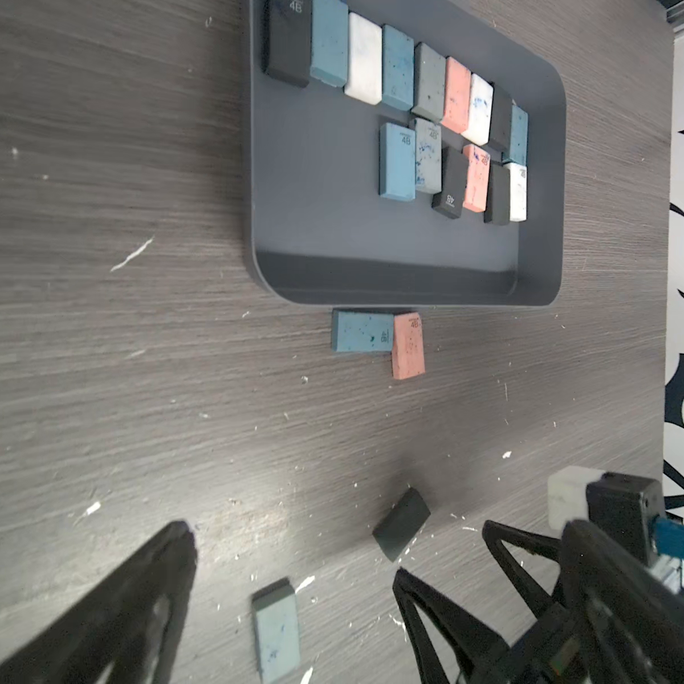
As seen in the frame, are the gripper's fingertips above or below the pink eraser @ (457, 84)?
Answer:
below
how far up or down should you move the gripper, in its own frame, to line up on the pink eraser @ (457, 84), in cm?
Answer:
11.3 cm up
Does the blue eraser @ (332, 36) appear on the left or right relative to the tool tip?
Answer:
left
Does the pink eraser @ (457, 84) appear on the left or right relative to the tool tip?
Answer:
right
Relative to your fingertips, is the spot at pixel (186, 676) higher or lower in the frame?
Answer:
lower
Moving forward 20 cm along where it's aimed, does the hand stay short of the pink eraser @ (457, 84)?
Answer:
yes
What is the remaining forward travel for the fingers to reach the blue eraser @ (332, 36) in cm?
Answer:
21.8 cm
